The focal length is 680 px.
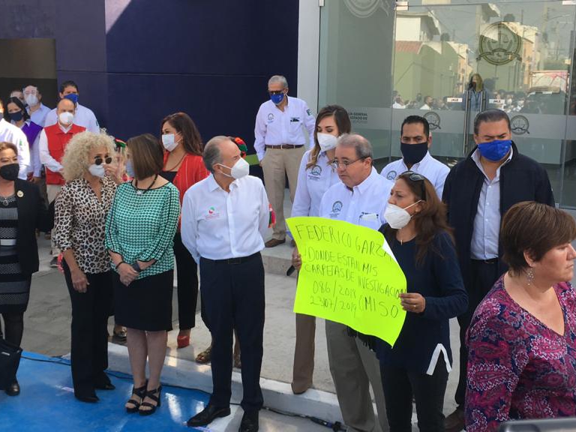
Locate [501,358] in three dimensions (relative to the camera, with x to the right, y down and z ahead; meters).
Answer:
(0.75, 0.50, 2.36)

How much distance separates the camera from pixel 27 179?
8543mm

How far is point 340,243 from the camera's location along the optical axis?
351 centimetres

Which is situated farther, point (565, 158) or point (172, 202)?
point (565, 158)

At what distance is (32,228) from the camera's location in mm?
5155

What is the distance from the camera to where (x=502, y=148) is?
4058 mm

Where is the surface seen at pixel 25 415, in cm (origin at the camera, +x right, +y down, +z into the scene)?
(-187, 142, 488)

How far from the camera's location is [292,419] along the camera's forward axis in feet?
15.5

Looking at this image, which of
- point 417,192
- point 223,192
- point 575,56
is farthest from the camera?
point 575,56

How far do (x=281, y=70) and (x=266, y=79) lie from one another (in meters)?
0.34

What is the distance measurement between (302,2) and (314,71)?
1116 millimetres

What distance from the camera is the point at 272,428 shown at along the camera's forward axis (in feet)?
15.1

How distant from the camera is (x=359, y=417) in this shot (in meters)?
4.22

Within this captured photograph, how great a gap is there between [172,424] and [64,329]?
2.29 metres

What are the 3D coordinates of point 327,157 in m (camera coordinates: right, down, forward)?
(0.30, -0.45, 5.20)

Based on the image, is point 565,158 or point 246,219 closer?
point 246,219

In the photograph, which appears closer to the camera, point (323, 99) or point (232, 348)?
point (232, 348)

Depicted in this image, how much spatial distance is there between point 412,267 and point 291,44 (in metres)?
9.87

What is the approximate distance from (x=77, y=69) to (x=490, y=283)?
7953 millimetres

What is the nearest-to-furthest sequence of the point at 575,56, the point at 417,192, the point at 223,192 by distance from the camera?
the point at 417,192 < the point at 223,192 < the point at 575,56

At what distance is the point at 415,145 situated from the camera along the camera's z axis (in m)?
4.80

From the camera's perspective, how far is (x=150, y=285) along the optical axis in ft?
15.5

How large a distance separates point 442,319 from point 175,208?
7.02 ft
